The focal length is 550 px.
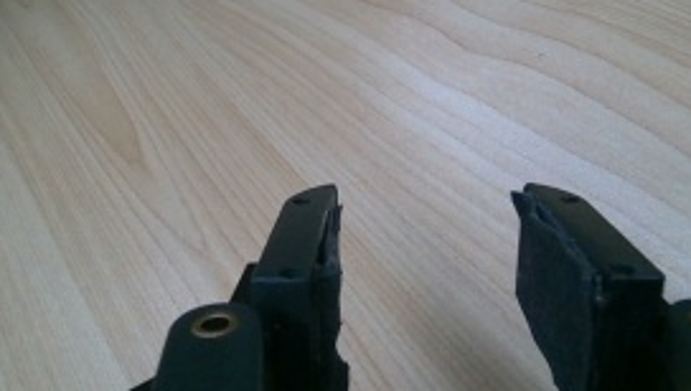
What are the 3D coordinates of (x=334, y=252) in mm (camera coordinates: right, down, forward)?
(-2, 9, 91)

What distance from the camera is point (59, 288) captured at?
18.3cm

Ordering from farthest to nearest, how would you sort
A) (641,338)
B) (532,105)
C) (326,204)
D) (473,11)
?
(473,11), (532,105), (326,204), (641,338)

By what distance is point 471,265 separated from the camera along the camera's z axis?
0.472ft

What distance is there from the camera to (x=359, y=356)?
0.462 ft

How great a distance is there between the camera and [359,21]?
20.3 cm

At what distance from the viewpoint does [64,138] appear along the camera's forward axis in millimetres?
219

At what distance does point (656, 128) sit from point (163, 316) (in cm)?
15.0

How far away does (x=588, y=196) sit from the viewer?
0.14 metres

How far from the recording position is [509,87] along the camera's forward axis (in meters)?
0.17

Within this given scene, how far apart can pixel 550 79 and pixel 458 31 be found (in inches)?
1.49

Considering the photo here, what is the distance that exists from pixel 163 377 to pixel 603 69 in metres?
0.15

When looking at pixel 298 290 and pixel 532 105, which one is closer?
pixel 298 290

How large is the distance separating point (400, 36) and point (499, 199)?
0.244 feet

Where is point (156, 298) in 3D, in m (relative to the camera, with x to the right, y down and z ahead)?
(-0.056, 0.031, 0.169)

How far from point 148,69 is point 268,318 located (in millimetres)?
180

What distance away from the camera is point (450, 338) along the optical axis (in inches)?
5.35

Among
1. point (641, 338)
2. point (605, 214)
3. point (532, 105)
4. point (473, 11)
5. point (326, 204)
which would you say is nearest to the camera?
point (641, 338)

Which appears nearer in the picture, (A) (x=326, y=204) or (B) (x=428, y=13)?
(A) (x=326, y=204)

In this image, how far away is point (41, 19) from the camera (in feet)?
0.89

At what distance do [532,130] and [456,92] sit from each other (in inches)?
1.11

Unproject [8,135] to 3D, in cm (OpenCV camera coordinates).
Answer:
(-13.6, -2.4, 23.1)

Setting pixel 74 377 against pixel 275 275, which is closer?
pixel 275 275
